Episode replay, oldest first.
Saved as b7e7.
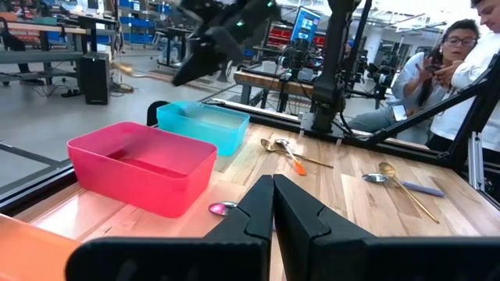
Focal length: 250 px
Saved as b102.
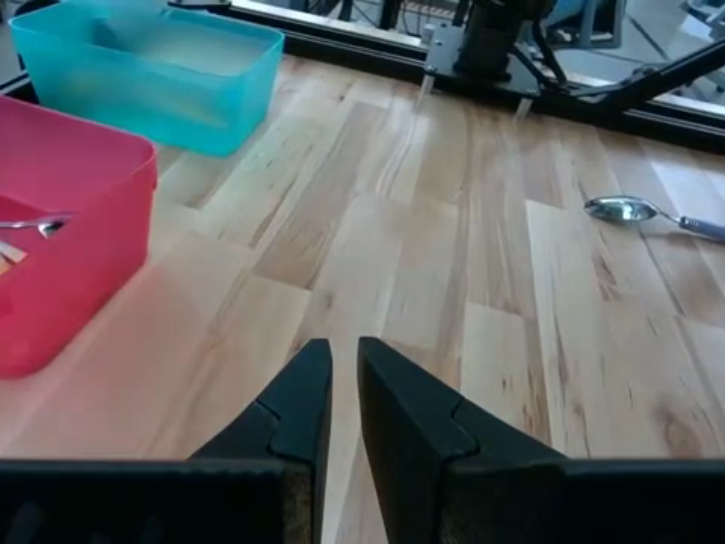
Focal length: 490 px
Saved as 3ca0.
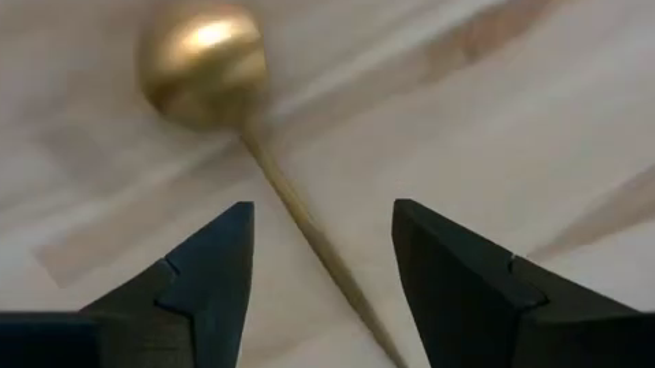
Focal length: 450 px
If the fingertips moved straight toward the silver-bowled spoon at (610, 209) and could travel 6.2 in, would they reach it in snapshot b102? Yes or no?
No.
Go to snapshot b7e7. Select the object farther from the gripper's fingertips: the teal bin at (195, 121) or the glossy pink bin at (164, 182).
The teal bin.
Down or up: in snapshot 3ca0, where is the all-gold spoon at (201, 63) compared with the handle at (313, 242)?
Up.
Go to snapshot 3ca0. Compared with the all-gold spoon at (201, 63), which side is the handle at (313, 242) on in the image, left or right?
Right.
